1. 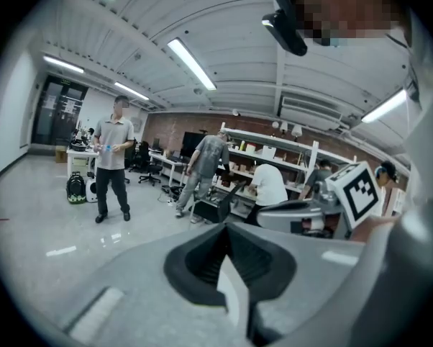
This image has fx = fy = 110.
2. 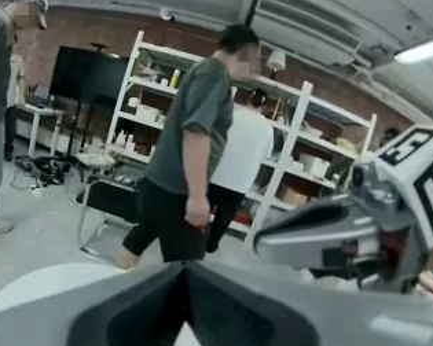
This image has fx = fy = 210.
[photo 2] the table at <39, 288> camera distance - 0.34 m.
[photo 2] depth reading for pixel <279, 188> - 2.51 m.
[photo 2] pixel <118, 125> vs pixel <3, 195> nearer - Pixel <3, 195>.
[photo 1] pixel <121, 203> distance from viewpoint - 1.19 m.
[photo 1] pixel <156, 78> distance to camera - 2.02 m.
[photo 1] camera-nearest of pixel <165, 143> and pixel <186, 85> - Pixel <186, 85>.
